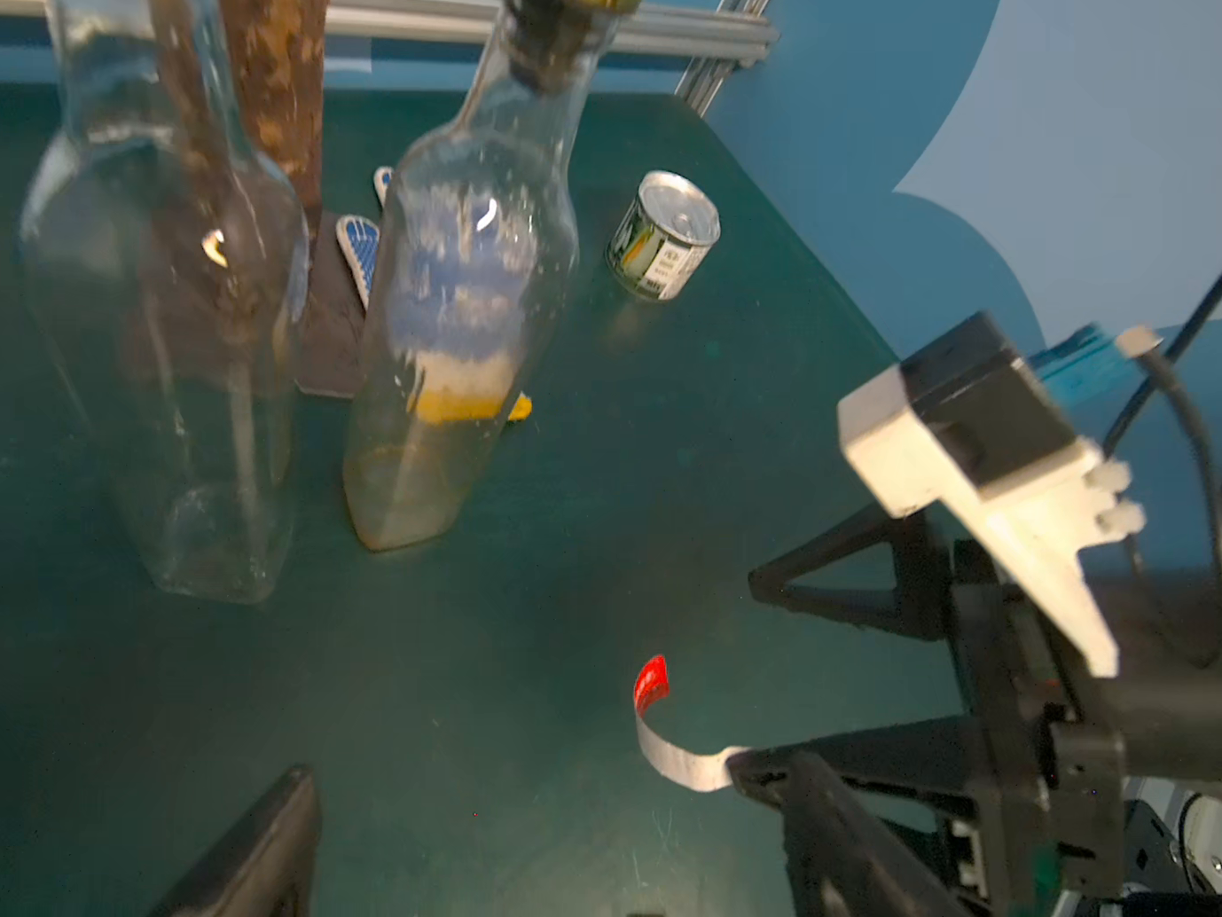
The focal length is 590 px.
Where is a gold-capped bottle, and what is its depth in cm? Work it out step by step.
Pixel: (473, 315)
Opposite edges: (390, 170), (575, 217)
Apparent span = √((575 − 390)² + (217 − 170)²) = 191 px
True span ≈ 5.6 cm
Depth = focal length × true span / apparent span = 590 × 5.6 / 191 = 17.3 cm
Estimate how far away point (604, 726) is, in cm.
30.9
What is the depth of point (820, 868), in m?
0.08
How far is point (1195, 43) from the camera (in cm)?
42.3
